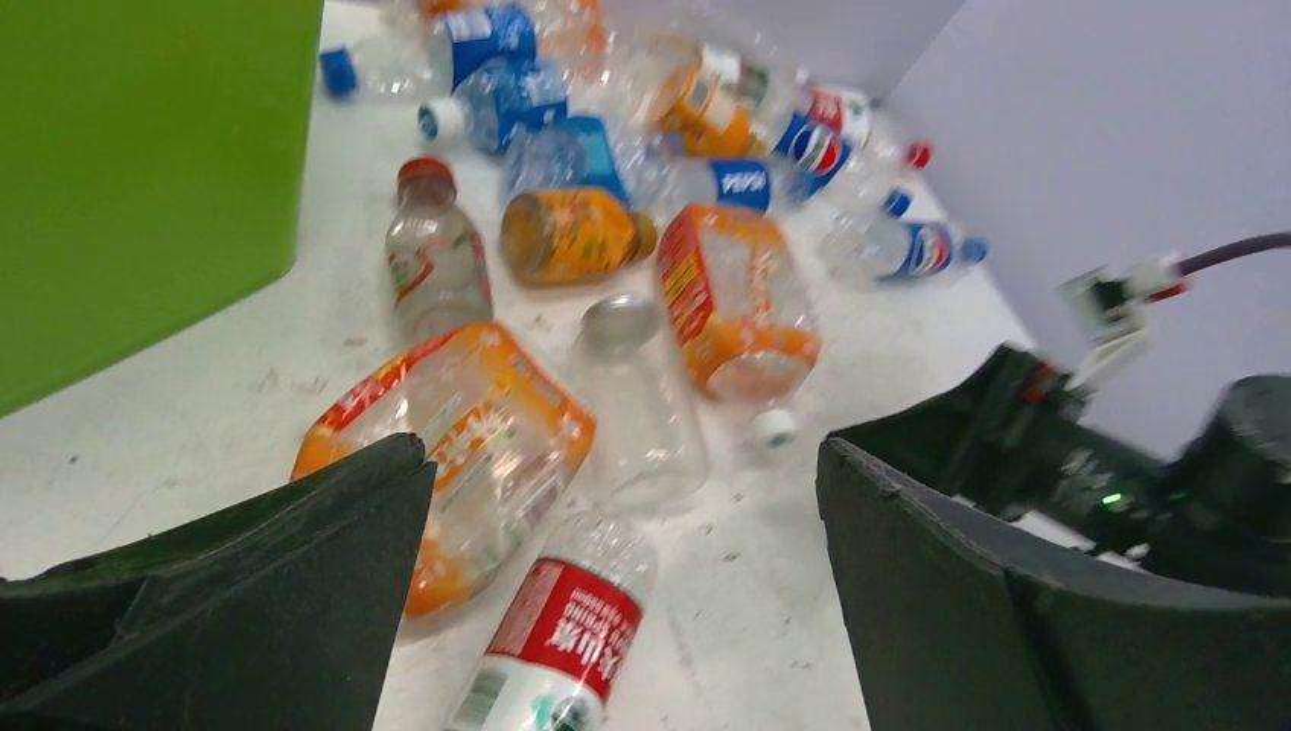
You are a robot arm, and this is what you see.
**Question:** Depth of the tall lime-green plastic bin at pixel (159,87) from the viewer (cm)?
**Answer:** 24.8

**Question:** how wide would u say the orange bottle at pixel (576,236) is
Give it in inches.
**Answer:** 2.6

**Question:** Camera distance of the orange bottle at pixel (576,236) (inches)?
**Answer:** 18.0

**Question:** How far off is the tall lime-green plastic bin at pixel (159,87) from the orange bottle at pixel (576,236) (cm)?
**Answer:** 25.2

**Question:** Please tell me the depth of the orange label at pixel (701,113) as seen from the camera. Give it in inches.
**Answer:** 23.7

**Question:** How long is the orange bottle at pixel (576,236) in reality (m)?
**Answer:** 0.123

